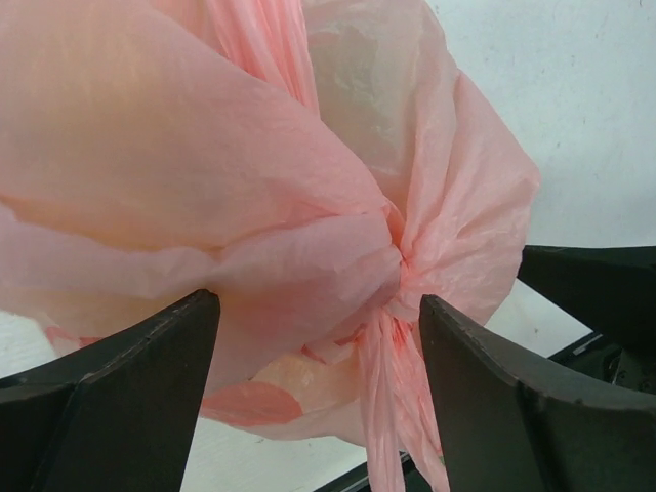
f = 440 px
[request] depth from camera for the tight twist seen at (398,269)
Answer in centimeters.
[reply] ~16.4 cm.
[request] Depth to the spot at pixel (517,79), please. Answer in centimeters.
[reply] ~33.5 cm.
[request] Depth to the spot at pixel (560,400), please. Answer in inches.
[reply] ~2.4 in.
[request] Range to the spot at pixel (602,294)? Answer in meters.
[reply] ~0.206 m.
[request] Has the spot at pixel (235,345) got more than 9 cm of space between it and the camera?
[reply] Yep.
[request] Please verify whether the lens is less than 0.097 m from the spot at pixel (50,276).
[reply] Nope.
